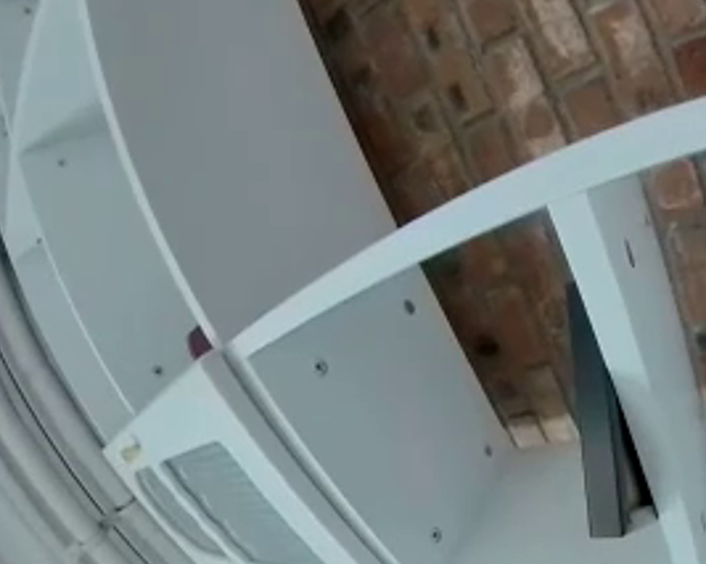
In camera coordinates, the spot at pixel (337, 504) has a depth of 29 cm.
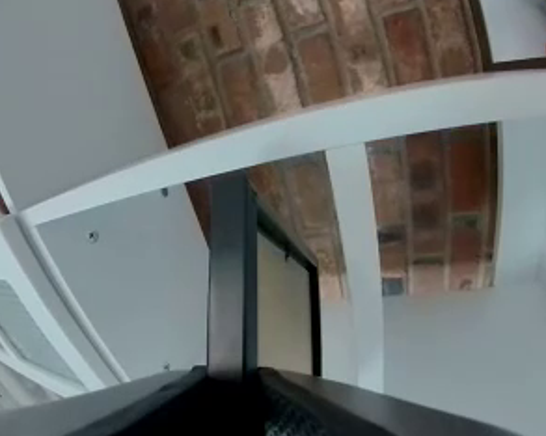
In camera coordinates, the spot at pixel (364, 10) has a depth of 31 cm.
